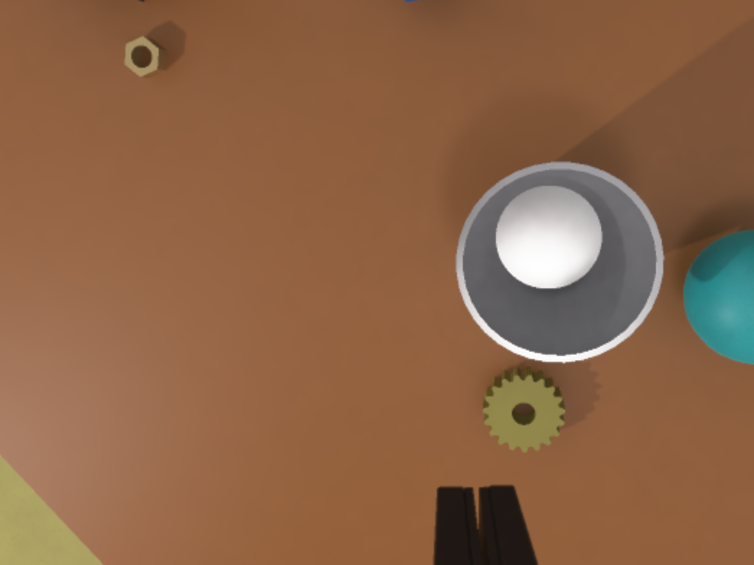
If you want to line up with the nut, is it a left or a right move?
a) right b) left
Answer:
b) left
Distance from the end of the fingers to the gear, please.
a) 11.0 in b) 2.8 in c) 4.4 in d) 6.9 in
Answer:
a) 11.0 in
Left or right: where is the cup relative to the jaws?
a) left b) right
Answer:
b) right
how far is the nut in front of gripper along the direction its pointing
a) 5.6 in b) 12.2 in
Answer:
b) 12.2 in
how much further forward from the jaw tips to the cup
a) 6.9 in b) 10.2 in c) 15.1 in d) 22.3 in
Answer:
b) 10.2 in
Point <175, 480>: how far in front of the fingers, along the direction the hand points?
a) 4.9 in b) 10.4 in
Answer:
b) 10.4 in
